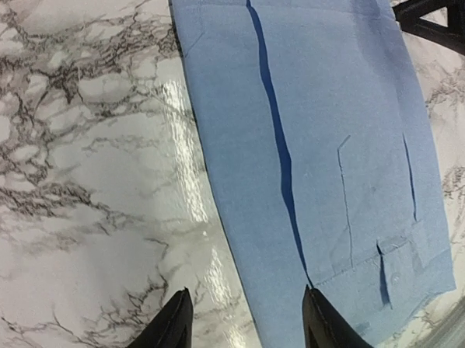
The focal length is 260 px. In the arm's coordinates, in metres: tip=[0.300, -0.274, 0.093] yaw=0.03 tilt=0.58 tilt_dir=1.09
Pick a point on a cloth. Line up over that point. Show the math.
Cloth: at (313, 124)
Where the gripper would land: (209, 251)
Error right in the image ≈ 0.087 m
Error up in the image ≈ 0.094 m
Image right, in the arm's axes = (cos(yaw), sin(yaw)) = (cos(0.03), sin(0.03)) = (1.000, 0.030)
Image up, in the arm's axes = (-sin(yaw), cos(yaw)) = (-0.030, 1.000)
Move = error right * image right + error up * image up = 0.087 * (1.000, 0.030) + 0.094 * (-0.030, 1.000) = (0.084, 0.097) m
New position = tip + move = (0.300, -0.274) + (0.084, 0.097) = (0.384, -0.177) m
Length of the move = sqrt(0.084^2 + 0.097^2) = 0.128 m
Lined up already (within 0.02 m)? 0.128 >= 0.02, so no
